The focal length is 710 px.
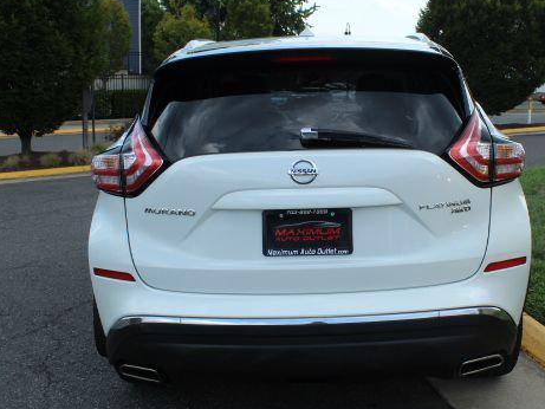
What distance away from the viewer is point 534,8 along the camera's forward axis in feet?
63.4

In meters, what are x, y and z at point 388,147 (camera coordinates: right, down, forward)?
(0.46, -0.23, 2.82)

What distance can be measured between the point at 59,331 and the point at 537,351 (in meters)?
2.93

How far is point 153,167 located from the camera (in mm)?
2901

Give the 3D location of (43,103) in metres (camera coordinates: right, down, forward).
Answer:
(-3.97, -1.76, 12.71)

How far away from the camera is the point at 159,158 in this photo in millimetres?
2909

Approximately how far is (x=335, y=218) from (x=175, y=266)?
66cm

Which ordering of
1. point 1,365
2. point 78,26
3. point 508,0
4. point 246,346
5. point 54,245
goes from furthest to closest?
point 508,0
point 78,26
point 54,245
point 1,365
point 246,346

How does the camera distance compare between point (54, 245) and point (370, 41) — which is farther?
point (54, 245)

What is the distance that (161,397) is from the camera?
144 inches

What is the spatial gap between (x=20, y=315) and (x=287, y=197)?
2928 mm

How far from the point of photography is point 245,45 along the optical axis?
3.22 meters

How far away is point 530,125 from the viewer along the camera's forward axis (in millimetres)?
21792

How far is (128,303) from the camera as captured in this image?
2907mm

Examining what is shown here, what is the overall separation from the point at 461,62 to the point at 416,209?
18.3 metres

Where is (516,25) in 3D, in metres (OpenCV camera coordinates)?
(6.78, -4.99, 19.36)

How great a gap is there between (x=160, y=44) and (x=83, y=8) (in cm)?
1717

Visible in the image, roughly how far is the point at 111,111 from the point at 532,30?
14544 mm

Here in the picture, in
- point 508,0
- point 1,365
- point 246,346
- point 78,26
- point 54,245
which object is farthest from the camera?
point 508,0

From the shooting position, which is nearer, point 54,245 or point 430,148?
point 430,148

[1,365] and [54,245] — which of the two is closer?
[1,365]

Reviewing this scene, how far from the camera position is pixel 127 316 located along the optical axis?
2887 mm

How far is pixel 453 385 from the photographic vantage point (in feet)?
12.1
